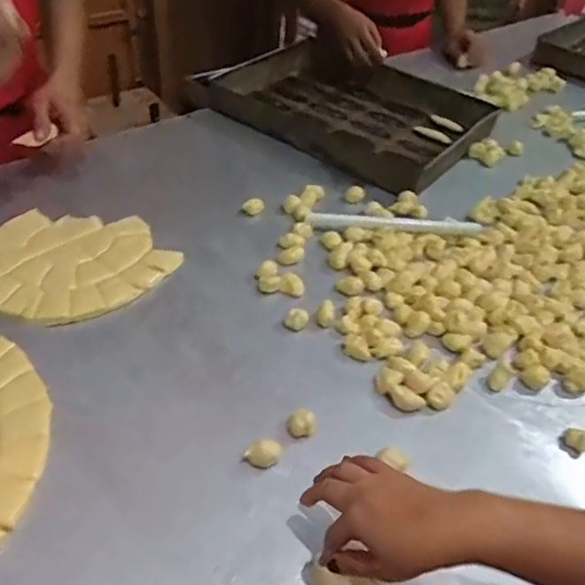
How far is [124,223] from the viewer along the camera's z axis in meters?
0.85

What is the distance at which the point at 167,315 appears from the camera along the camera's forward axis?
0.74 meters

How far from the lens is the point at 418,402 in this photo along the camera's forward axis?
2.162ft

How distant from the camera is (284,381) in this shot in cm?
68.6

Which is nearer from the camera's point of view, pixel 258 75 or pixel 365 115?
pixel 365 115

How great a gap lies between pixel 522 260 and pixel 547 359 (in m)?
0.20

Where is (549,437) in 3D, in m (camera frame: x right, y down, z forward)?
(0.301, 0.169, 0.651)

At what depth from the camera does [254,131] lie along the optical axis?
1.12 meters

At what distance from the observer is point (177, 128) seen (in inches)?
43.51

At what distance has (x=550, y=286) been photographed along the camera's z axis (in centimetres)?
83.9

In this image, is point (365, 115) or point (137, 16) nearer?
point (365, 115)

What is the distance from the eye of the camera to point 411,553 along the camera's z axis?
0.41m

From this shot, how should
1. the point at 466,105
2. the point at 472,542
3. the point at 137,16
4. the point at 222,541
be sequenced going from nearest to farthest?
the point at 472,542 < the point at 222,541 < the point at 466,105 < the point at 137,16

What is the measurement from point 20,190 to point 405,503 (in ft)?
2.64

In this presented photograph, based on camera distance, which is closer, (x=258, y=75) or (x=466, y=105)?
(x=466, y=105)

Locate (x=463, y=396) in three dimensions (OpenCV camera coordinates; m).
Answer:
(0.206, 0.126, 0.674)

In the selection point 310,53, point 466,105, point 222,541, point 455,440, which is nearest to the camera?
point 222,541

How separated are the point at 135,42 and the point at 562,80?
1.76m

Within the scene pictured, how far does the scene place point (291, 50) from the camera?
4.384 ft

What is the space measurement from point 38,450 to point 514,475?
0.51 meters

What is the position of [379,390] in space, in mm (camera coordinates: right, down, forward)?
(106, 118, 675)

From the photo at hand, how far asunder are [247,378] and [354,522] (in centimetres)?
28.3

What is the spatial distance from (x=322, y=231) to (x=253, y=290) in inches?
7.06
